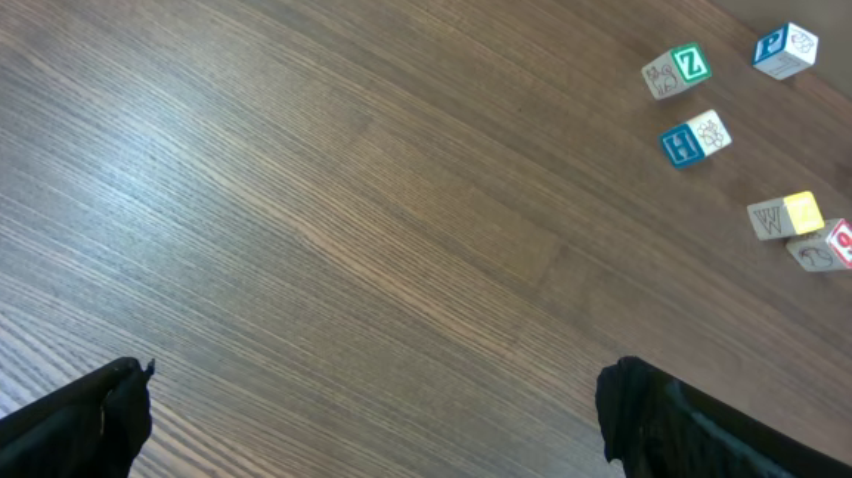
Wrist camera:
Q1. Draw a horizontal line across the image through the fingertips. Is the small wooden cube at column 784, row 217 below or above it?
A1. Above.

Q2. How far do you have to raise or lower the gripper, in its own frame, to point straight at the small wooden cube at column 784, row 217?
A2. Down by 92mm.

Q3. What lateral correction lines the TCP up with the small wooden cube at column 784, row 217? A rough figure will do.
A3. Right by 312mm.

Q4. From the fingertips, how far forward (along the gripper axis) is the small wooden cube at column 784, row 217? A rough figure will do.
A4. About 258mm.

